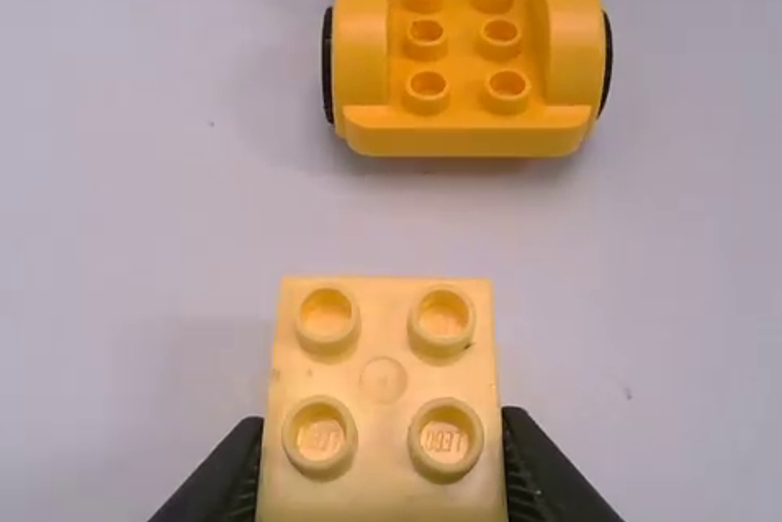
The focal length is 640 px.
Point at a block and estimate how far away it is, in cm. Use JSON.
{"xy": [382, 506], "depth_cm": 8.2}
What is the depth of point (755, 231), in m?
0.136
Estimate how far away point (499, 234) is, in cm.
13.8
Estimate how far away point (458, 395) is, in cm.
8.9
